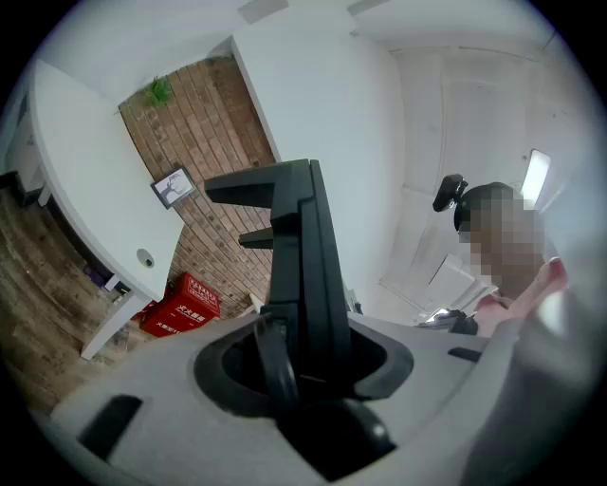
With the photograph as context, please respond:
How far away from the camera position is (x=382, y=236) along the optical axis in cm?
201.6

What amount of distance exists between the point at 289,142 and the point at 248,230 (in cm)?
63.2

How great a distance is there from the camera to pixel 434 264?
76.39 inches

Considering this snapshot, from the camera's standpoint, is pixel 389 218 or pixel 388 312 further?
pixel 388 312

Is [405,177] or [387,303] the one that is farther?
[387,303]

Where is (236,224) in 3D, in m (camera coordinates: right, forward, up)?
(-0.456, 0.911, 0.123)

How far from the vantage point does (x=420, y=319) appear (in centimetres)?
264.5

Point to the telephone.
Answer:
(308,266)

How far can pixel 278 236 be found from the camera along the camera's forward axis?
10.5 cm

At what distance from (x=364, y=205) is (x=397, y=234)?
1470 millimetres

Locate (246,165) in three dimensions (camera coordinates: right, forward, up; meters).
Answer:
(-0.353, 0.777, 0.471)

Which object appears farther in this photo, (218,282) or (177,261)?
(218,282)

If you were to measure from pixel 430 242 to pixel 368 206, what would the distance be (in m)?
1.426

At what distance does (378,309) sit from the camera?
13.386ft

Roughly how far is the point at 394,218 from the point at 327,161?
5.453 feet

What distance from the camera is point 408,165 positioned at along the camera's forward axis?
4.817 feet

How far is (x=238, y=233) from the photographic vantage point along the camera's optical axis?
94.5 cm

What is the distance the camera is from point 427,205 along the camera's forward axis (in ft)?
5.127
